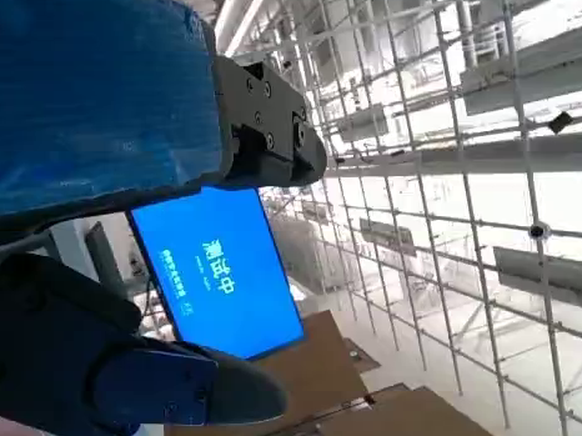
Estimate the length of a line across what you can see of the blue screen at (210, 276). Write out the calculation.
True size ≈ 33.3 cm
Edges: (160, 295), (278, 253)
Size in the image = √((278 - 160)² + (295 - 253)²) = 125 px
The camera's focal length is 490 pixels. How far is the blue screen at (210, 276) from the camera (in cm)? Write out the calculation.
Distance = focal length · true size / size in the image = 490 · 33.3 / 125 = 130.5 cm
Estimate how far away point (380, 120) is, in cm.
399.0
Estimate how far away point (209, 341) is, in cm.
132.3
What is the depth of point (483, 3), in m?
2.838
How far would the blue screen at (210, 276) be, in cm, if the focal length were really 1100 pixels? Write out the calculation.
Distance = focal length · true size / size in the image = 1100 · 33.3 / 125 = 293.0 cm
